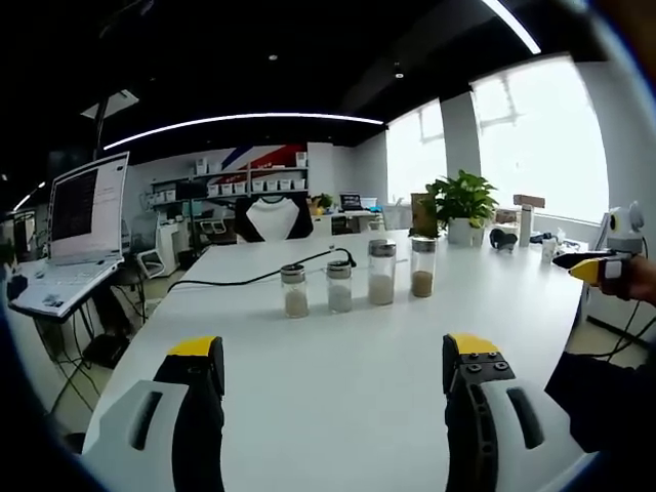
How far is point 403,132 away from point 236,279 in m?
4.04

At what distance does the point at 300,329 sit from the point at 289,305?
0.169 ft

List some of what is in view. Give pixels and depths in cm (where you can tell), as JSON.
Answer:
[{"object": "potted plant", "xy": [456, 200], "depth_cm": 89.4}, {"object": "open laptop", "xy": [71, 231]}, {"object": "white table", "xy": [339, 369], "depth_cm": 23.8}, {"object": "black cable", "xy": [244, 283]}]

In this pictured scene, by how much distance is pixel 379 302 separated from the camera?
407 millimetres

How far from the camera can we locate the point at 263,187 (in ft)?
15.34

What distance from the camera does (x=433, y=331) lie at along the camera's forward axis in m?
0.30

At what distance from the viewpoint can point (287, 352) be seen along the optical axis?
0.27 metres

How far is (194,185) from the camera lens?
2.95 metres

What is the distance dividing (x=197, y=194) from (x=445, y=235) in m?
3.55

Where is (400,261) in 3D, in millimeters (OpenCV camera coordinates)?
(217, 60, 696)

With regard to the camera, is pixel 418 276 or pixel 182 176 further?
pixel 182 176

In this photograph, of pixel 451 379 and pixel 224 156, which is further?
pixel 224 156

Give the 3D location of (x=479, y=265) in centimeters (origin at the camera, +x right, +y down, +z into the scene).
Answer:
(48.0, 7.3, 60.0)

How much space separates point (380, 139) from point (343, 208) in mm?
2051

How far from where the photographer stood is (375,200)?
3.82 metres

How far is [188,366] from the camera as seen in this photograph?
0.06 meters

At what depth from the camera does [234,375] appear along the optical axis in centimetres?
21.2
